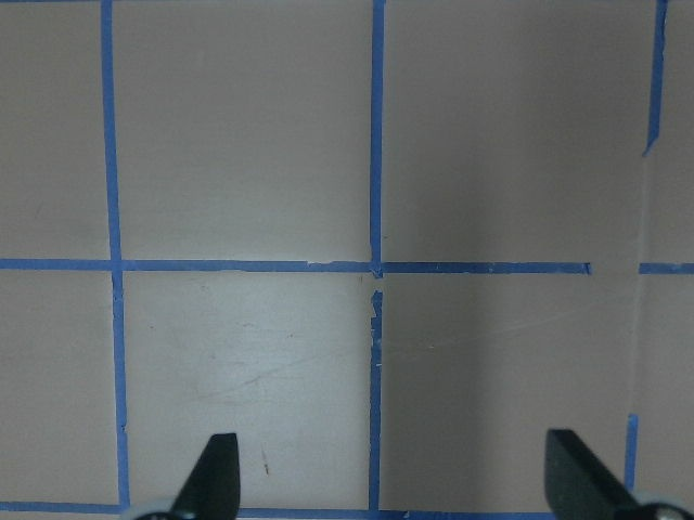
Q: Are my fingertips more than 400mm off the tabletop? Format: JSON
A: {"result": false}
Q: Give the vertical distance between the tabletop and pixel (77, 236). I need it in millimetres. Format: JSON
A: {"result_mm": 0}
